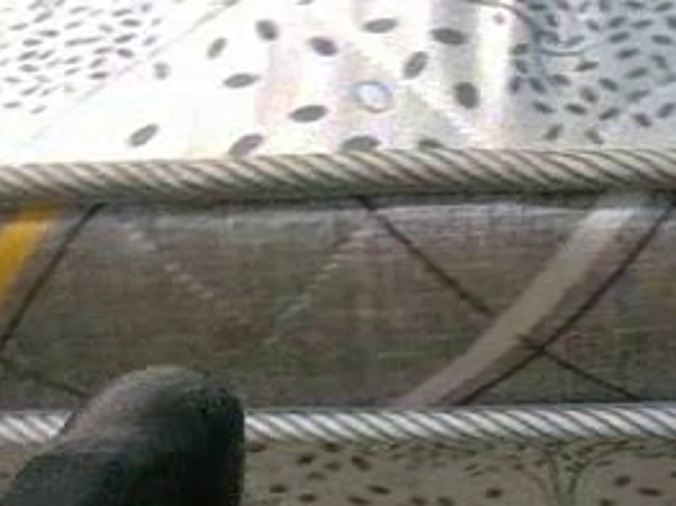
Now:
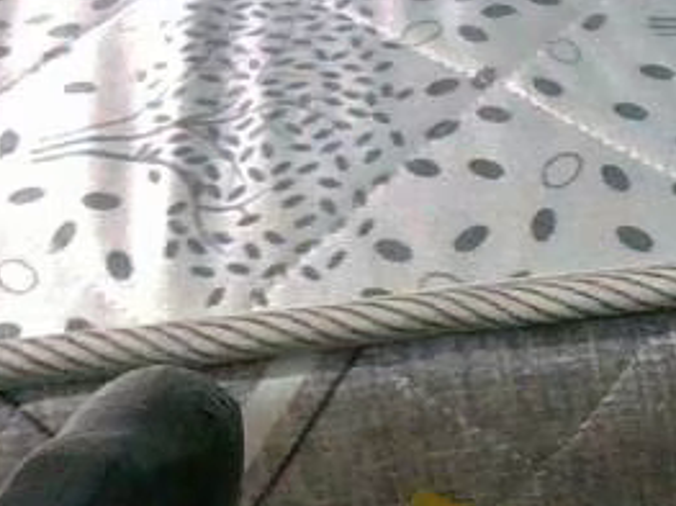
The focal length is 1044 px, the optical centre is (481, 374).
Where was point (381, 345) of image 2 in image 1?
out of view
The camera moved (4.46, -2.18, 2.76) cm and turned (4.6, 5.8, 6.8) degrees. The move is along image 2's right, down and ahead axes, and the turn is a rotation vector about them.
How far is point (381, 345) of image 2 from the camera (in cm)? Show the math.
Match in image 1: out of view, so can't triangulate
Estimated depth ≈ 22.2 cm
